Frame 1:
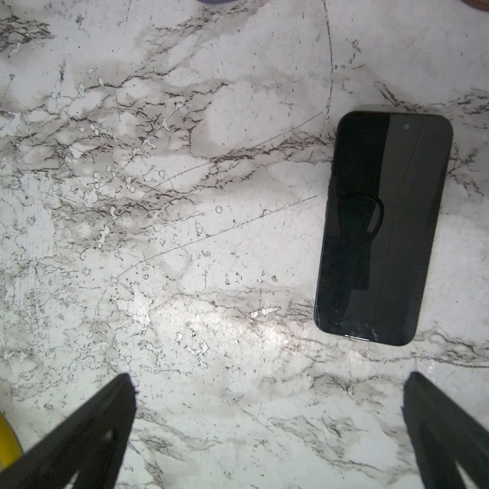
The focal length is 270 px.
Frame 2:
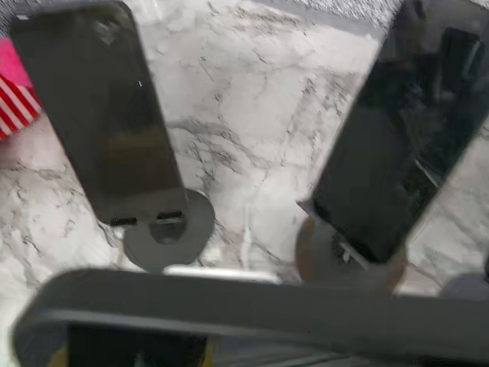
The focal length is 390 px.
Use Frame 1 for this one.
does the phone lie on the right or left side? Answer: right
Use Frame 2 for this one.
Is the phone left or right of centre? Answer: right
